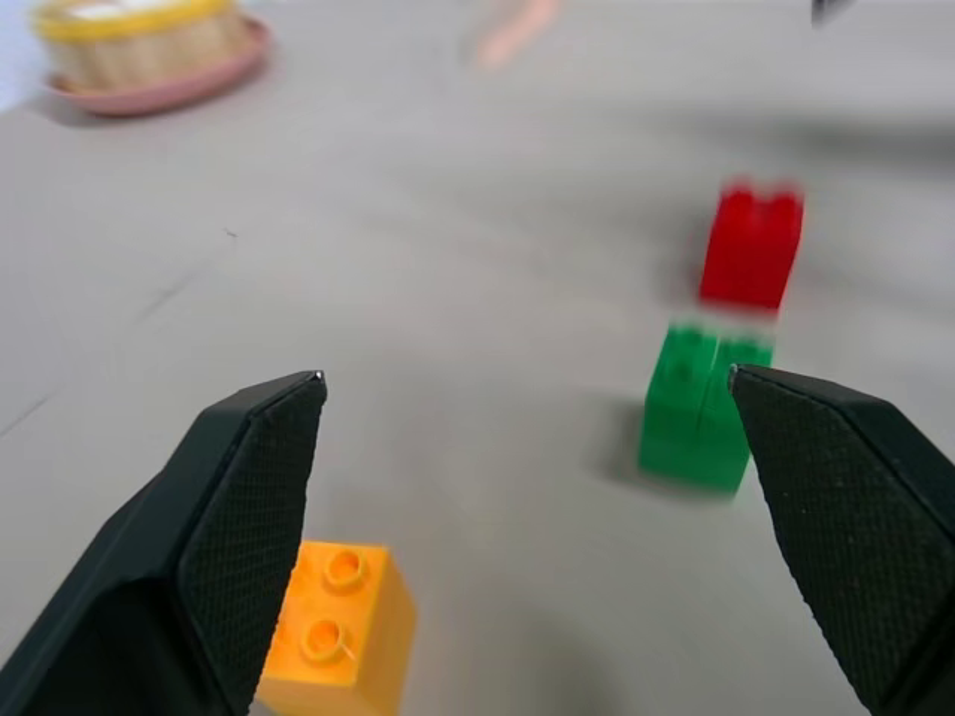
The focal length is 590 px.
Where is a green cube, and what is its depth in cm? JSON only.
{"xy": [700, 406], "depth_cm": 16.3}
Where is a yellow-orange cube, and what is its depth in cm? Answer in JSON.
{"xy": [330, 648], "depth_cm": 12.6}
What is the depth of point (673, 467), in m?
0.180
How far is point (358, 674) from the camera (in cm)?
12.3
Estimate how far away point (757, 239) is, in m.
0.216
